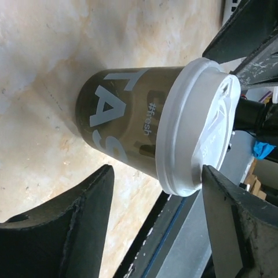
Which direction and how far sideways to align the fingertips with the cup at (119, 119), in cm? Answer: 2.5 centimetres left
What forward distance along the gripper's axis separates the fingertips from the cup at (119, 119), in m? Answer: 0.035 metres
